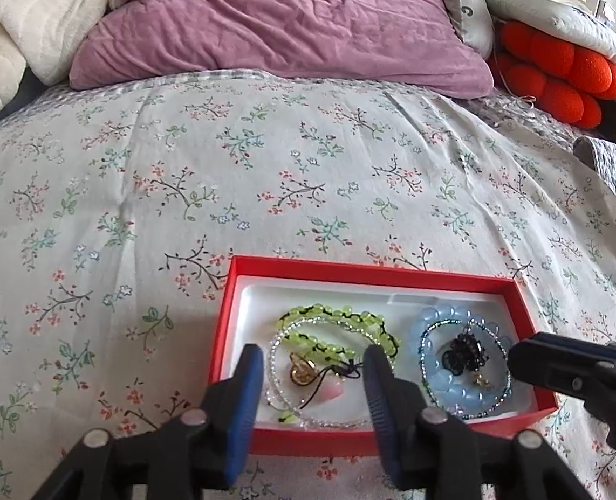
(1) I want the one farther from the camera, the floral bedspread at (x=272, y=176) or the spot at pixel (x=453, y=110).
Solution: the spot at pixel (x=453, y=110)
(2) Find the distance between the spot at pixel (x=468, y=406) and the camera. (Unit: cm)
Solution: about 14.0 centimetres
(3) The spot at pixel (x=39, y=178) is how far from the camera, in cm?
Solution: about 25.2 centimetres
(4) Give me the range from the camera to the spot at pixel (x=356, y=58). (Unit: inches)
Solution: about 19.6 inches
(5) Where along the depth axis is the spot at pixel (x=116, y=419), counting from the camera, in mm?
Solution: about 146 millimetres
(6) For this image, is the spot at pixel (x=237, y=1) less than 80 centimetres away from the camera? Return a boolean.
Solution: true
